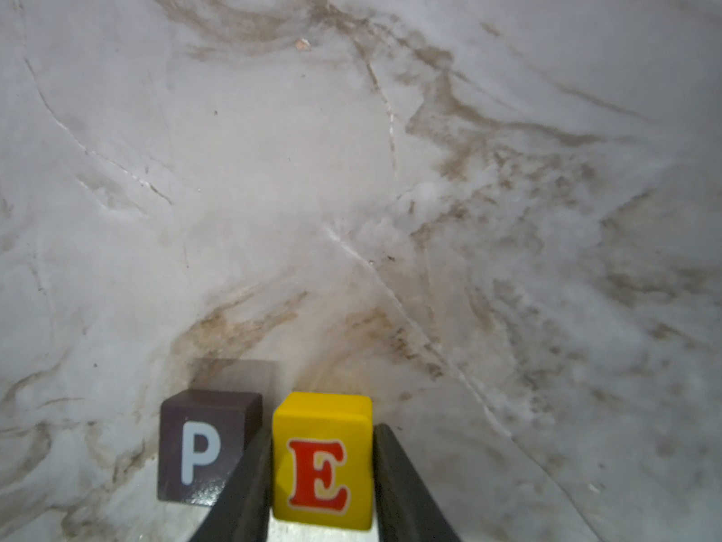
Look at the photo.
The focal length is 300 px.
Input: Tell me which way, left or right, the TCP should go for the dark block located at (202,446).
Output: left
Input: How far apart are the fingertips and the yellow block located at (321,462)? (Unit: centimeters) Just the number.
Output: 1.0
